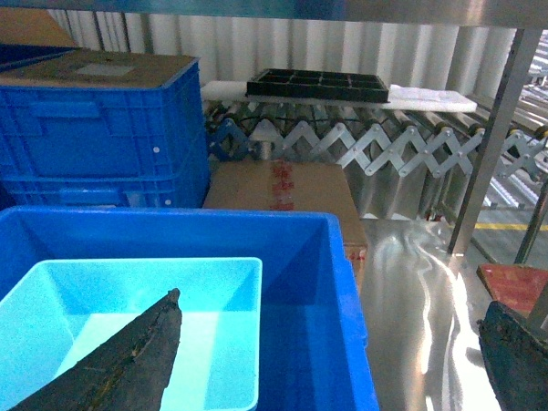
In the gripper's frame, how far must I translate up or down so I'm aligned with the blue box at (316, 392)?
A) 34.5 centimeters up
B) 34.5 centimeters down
B
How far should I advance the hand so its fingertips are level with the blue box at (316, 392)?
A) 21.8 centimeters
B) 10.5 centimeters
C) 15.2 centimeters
A
